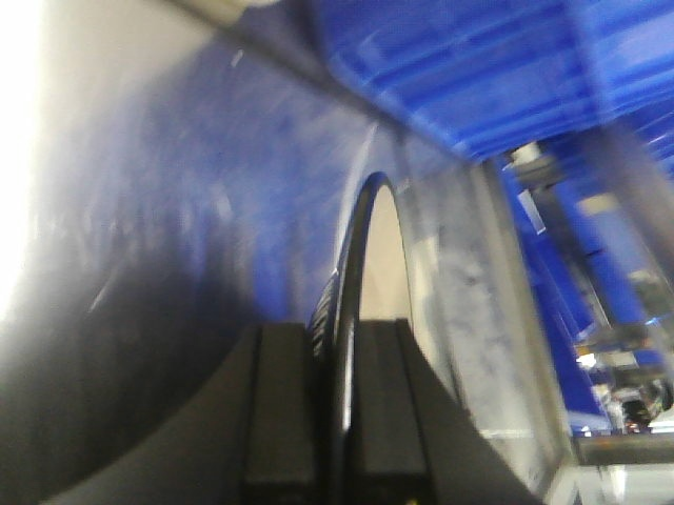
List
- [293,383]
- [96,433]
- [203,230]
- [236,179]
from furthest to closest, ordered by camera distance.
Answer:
[236,179] > [203,230] > [96,433] > [293,383]

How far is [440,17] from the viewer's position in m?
0.337

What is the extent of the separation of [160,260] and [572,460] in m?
0.648

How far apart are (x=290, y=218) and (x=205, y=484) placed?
233mm

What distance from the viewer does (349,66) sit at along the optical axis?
376 mm

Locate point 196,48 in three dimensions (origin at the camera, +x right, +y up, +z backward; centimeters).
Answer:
(-6.6, 9.3, -26.6)

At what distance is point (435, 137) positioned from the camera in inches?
21.74

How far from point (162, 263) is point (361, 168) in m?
0.221

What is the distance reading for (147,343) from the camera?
19.3 cm

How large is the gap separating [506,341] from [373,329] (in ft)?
1.761

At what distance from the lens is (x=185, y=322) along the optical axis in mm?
210

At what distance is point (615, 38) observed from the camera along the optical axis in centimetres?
40.6

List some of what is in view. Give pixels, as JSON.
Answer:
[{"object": "disk", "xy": [382, 264]}]

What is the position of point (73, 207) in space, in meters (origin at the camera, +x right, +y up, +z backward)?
(-0.089, 0.008, -0.184)

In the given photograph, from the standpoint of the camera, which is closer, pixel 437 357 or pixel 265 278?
pixel 265 278

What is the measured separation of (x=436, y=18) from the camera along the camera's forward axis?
336 millimetres

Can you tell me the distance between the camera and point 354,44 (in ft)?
1.166

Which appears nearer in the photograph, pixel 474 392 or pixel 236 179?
pixel 236 179
